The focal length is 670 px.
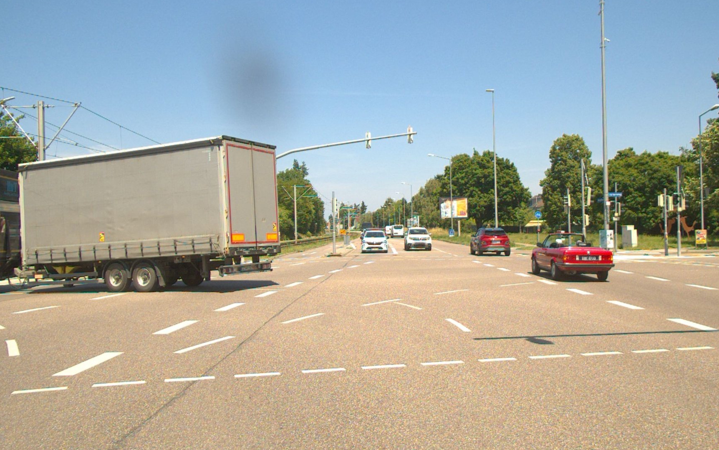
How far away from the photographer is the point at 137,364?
792cm

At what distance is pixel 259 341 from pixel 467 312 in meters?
4.53

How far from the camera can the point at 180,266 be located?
20.0 metres

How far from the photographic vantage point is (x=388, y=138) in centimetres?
3642

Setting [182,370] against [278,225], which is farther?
[278,225]

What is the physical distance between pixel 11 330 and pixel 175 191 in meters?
6.99

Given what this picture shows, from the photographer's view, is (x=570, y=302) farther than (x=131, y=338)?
Yes

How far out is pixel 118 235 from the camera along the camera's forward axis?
18774mm

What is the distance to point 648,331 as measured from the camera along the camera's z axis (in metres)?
9.87

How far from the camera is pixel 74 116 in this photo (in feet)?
97.4

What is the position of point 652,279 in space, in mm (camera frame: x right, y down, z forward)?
(8566, 1519, 19492)

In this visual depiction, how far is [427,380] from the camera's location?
22.2 feet

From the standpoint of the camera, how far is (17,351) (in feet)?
30.4

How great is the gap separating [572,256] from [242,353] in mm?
12824

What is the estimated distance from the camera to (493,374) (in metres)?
7.03

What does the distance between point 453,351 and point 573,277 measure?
1315 cm

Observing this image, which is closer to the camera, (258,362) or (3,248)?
(258,362)

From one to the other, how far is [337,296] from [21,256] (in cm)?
1187

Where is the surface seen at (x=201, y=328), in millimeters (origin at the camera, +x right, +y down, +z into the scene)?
(-2499, 1564, 10755)

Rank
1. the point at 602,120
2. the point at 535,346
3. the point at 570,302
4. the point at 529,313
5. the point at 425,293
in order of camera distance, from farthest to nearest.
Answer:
the point at 602,120, the point at 425,293, the point at 570,302, the point at 529,313, the point at 535,346

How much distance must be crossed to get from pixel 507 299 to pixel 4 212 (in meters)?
15.6

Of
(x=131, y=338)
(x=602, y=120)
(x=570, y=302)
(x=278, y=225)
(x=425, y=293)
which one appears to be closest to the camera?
(x=131, y=338)

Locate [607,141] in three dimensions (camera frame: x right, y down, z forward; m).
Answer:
(12.55, -4.01, 33.76)
